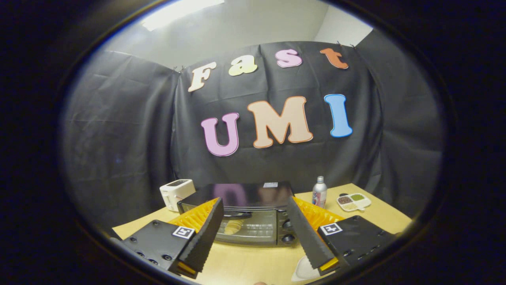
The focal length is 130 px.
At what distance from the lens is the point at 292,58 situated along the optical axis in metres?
0.688

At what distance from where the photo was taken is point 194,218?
0.286 feet

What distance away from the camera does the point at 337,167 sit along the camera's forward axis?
663 mm

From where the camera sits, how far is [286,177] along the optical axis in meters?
0.725

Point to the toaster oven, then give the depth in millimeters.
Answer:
(241,217), 258 millimeters

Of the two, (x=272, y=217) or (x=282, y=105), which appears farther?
(x=282, y=105)

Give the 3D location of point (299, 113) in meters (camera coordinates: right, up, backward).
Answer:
(0.241, 0.224, -0.681)

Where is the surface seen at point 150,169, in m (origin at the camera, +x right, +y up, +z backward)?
(-0.768, -0.176, -0.691)

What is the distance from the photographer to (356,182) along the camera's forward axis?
25.19 inches

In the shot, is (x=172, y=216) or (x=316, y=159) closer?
(x=172, y=216)

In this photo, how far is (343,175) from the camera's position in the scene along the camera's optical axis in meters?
0.654

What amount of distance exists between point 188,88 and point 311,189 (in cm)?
130.1

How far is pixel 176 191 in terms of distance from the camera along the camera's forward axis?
53.0 centimetres

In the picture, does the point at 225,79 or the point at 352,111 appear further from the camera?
the point at 225,79

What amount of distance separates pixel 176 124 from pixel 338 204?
1247 millimetres

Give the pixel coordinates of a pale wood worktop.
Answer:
[253, 263]

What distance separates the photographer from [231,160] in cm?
80.0

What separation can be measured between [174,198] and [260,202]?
48.1 cm

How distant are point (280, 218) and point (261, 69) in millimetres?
942
